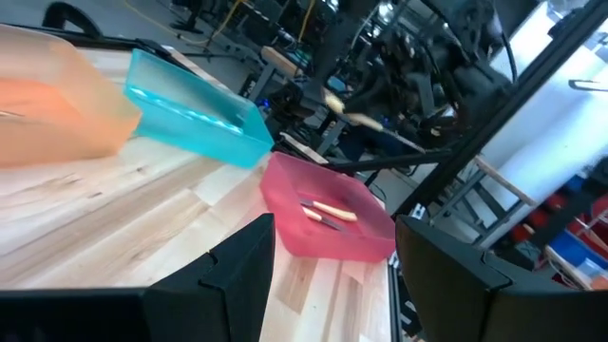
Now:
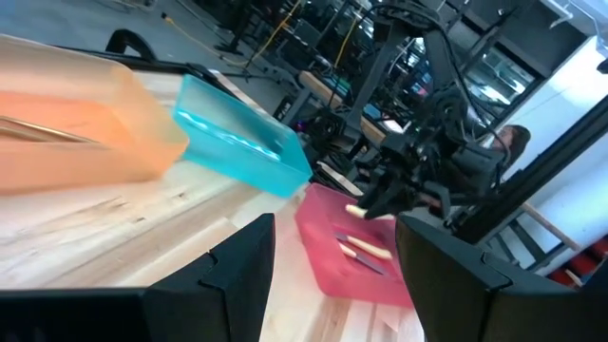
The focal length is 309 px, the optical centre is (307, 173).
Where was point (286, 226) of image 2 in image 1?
[250, 194]
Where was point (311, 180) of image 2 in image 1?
[272, 150]
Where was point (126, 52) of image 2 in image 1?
[67, 28]
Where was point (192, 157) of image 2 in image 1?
[148, 133]
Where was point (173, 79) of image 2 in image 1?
[122, 56]
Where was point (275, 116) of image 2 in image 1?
[239, 94]
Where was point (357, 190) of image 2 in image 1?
[322, 159]
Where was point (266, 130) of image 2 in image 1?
[226, 105]
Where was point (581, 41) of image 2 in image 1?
[533, 7]
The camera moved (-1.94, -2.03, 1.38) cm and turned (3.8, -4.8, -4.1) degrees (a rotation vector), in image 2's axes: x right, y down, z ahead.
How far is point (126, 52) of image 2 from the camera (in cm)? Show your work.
Match in image 1: (67, 28)
Lens distortion: small
With the camera's turn undone = (67, 28) rotated by (-3.8, 4.8, 4.1) degrees = (121, 45)
Shift in y = 45 - 52 = -7 px, too small to triangulate
Depth by eye ≈ 63.0 cm
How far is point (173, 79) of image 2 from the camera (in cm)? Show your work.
Match in image 1: (122, 56)
Lens distortion: small
With the camera's turn undone = (122, 56) rotated by (-3.8, 4.8, 4.1) degrees = (167, 72)
Shift in y = 72 - 79 = -7 px, too small to triangulate
Depth by eye ≈ 66.7 cm
